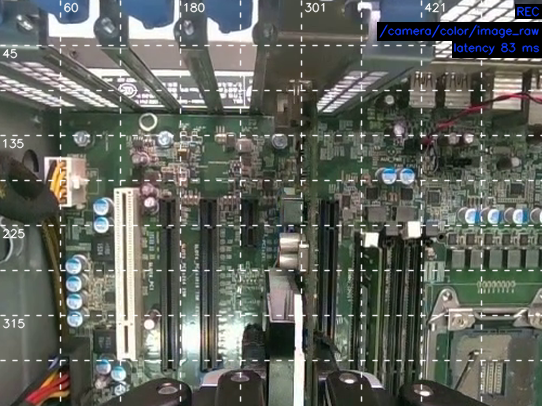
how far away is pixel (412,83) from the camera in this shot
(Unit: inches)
Roughly 8.2 inches from the viewpoint.
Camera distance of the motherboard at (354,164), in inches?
8.9 inches.
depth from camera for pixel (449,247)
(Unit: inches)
The depth is 9.1 inches.
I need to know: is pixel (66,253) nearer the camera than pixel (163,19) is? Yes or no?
No
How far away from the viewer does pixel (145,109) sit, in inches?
Close to 8.4 inches.
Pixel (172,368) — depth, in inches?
It's about 8.7 inches away.
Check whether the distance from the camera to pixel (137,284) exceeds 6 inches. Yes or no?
Yes
